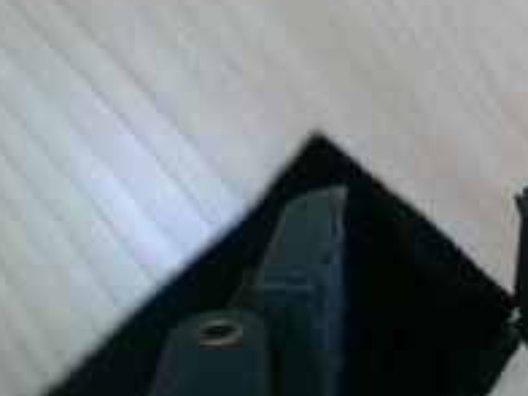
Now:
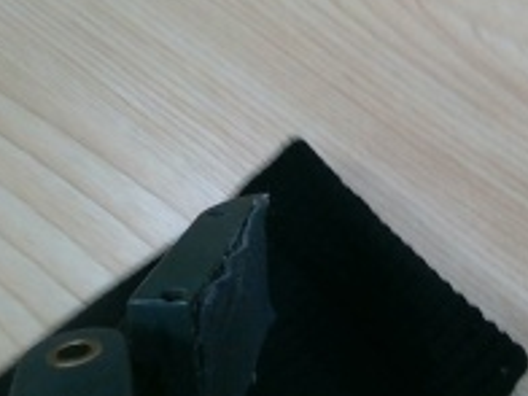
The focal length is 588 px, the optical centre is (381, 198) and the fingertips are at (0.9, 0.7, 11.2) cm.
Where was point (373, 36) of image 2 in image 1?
[420, 53]
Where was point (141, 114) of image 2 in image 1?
[198, 69]
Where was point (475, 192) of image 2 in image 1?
[482, 223]
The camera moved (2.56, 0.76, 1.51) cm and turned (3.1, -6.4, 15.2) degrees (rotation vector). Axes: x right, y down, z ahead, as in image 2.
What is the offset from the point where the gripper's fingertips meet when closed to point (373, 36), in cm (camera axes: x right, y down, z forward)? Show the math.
Match in image 1: (420, 53)
Lens distortion: small
With the camera's turn undone = (420, 53) rotated by (-3.1, 6.4, -15.2) degrees = (450, 71)
Disparity in x = 450 - 373 = 77 px
Pixels from centre = 450 - 381 = 69 px
Depth = (focal length * move right - pixels from centre * move ahead) / disparity = (588 * 2.56 - 69 * 1.51) / 77 = (1505.28 - 104.19) / 77 = 1401.09 / 77 = 18.2 cm
Right of the camera = (x - centre x) * depth / focal length = (373 - 381) * 18.2 / 588 = -0.2 cm
Down from the camera = (y - centre y) * depth / focal length = (36 - 198) * 18.2 / 588 = -5.0 cm
From the fingertips = (right, down, depth) - fingertips = (-0.2, -5.0, 18.2) - (0.9, 0.7, 11.2) = (-1.1, -5.7, 7.0) cm
If I closed now, would that point be between the fingertips? no
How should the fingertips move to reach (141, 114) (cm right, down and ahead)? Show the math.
Match in image 1: (198, 69)
Lens distortion: small
With the camera's turn undone = (198, 69) rotated by (-3.1, 6.4, -15.2) degrees = (246, 147)
Disparity in x = 246 - 141 = 105 px
Pixels from centre = 246 - 381 = -135 px
Depth = (focal length * move right - pixels from centre * move ahead) / disparity = (588 * 2.56 - (-135) * 1.51) / 105 = (1505.28 - (-203.85)) / 105 = 1709.13 / 105 = 16.3 cm
Right of the camera = (x - centre x) * depth / focal length = (141 - 381) * 16.3 / 588 = -6.7 cm
Down from the camera = (y - centre y) * depth / focal length = (114 - 198) * 16.3 / 588 = -2.3 cm
From the fingertips = (right, down, depth) - fingertips = (-6.7, -2.3, 16.3) - (0.9, 0.7, 11.2) = (-7.6, -3.0, 5.1) cm
If I closed now, would that point be between the fingertips? no
